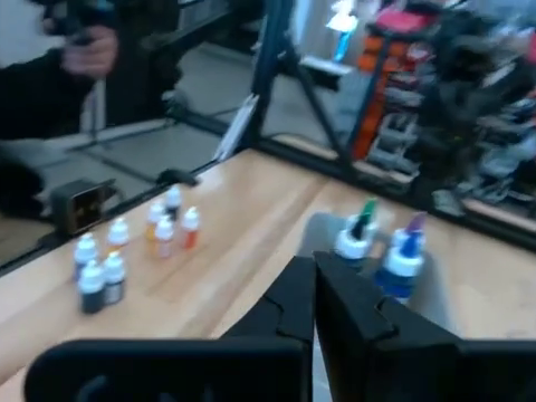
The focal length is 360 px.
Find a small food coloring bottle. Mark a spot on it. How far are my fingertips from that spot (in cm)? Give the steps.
Where the fingertips would meet: at (312, 264), depth ≈ 10.9 cm
Small food coloring bottle: at (190, 219), depth ≈ 40.1 cm
Ahead = object depth − fingertip depth = 40.1 − 10.9 = 29.2 cm
Right of the fingertips ≈ -10.7 cm
Down from the fingertips ≈ 0.0 cm
Total distance = √(ahead² + right² + down²) = √(29.2² + (-10.7)² + 0.0²) = 31.1 cm
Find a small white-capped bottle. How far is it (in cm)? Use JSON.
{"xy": [91, 283], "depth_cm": 29.1}
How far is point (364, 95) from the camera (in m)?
2.556
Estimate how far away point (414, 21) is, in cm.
224.9
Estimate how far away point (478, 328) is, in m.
0.414
